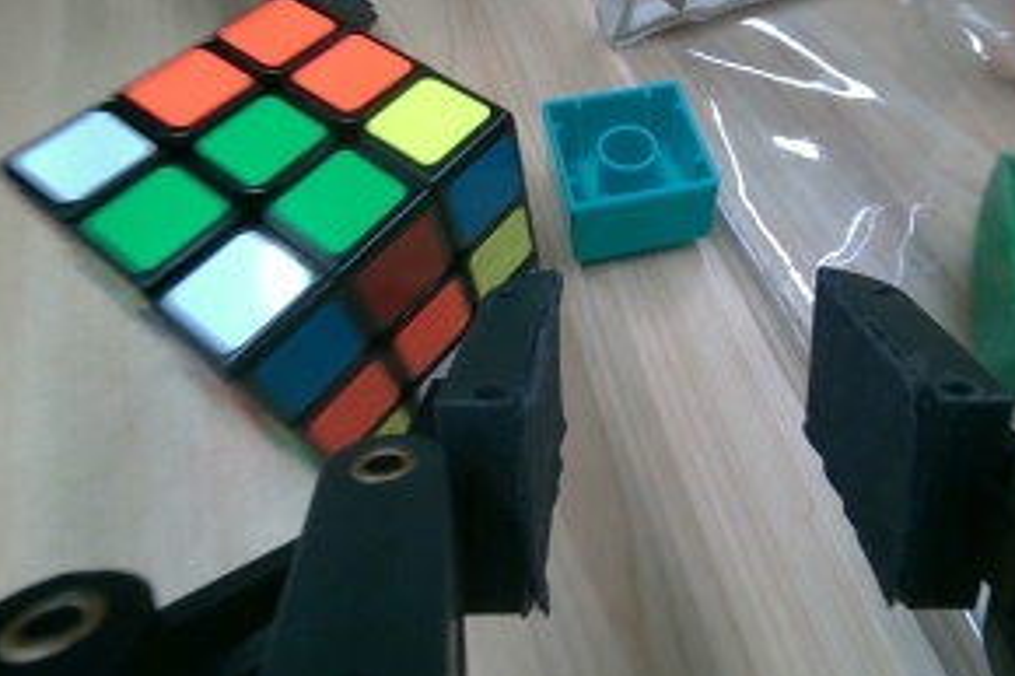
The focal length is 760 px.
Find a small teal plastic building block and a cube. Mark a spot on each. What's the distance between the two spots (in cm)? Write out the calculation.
Small teal plastic building block: pixel (635, 166), depth ≈ 15.8 cm
Cube: pixel (292, 180), depth ≈ 11.1 cm
Offset across the image ≈ 5.2 cm
Depth offset = 15.8 - 11.1 = 4.7 cm
Total distance = sqrt(offset across the image^2 + depth offset^2) = sqrt(5.2^2 + 4.7^2) = 7.0 cm
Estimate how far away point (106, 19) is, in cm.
22.0
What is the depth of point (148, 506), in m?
0.141
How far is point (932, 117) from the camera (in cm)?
19.9
